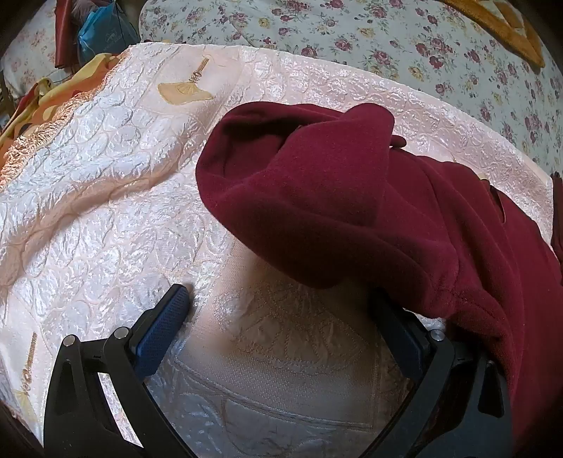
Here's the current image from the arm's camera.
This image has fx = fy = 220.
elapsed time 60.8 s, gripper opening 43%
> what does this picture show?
A maroon piece of cloth lies bunched up on a shiny pale fabric surface, with dark gripper fingers at the bottom of the frame.
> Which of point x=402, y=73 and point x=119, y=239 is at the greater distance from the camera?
That's point x=402, y=73.
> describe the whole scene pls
A crumpled maroon cloth sits on a shiny, pale pinkish fabric that has a few gold motifs, and it runs off the right side of the frame. Floral-print fabric is behind it, with orange-yellow fabric at the upper left and upper right. Two dark gripper fingers reach in from the bottom.
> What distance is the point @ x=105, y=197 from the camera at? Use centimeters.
I'd estimate 13.9 cm.
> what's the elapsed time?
The elapsed time is 60.8 s.
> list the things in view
Maroon cloth, shiny pale fabric with gold motifs, floral-print fabric, orange-yellow fabric with a lacy edge, a blue item at the top left, and black gripper fingers.
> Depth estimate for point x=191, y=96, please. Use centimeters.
Depth: 19.8 cm.
